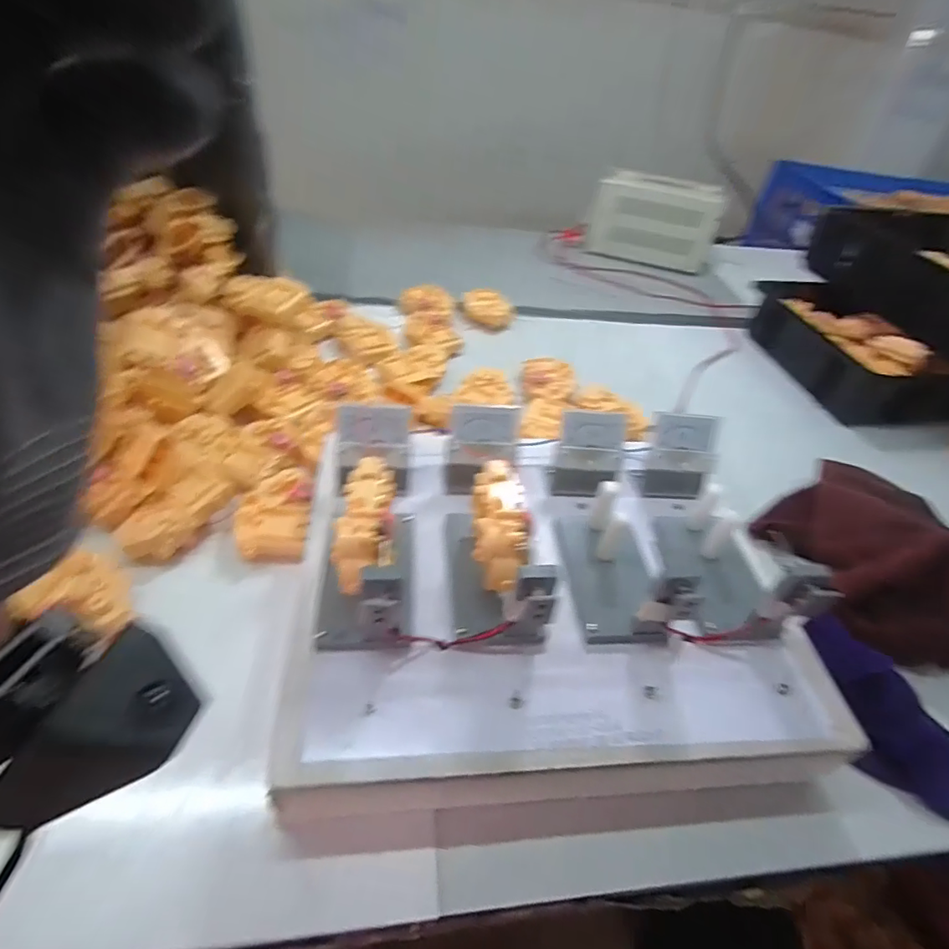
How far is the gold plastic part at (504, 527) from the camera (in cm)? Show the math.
Edges: (498, 459), (502, 596)
True span ≈ 9.8 cm
Apparent span = √((502 - 498)² + (596 - 459)²) = 137 px
Focal length ≈ 520 px
Depth = focal length × true span / apparent span = 520 × 9.8 / 137 = 37.2 cm
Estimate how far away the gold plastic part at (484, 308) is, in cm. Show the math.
Edges: (461, 310), (515, 310)
True span ≈ 8.7 cm
Apparent span = 515 - 461 = 54 px
Depth = focal length × true span / apparent span = 520 × 8.7 / 54 = 83.8 cm
